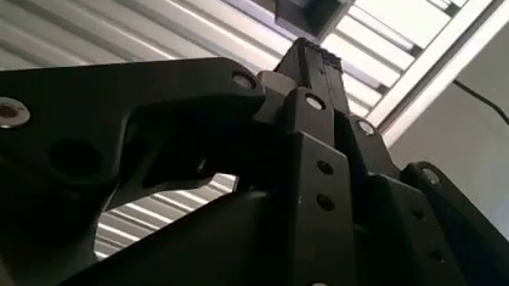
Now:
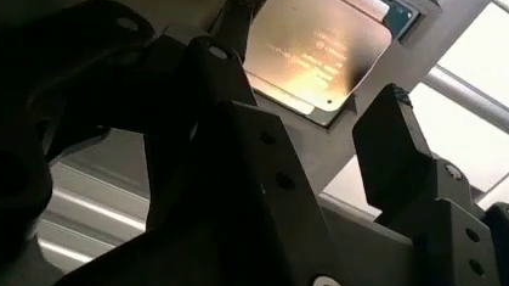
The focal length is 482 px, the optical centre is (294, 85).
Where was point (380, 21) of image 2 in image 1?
out of view
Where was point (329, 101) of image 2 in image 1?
out of view
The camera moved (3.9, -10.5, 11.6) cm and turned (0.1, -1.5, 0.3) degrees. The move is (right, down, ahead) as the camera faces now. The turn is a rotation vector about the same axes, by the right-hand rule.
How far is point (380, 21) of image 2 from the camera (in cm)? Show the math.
Match in image 1: out of view, so can't triangulate
Depth by eye: about 15.5 cm
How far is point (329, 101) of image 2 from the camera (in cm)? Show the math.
Match in image 1: out of view, so can't triangulate
Depth by eye: about 16.8 cm
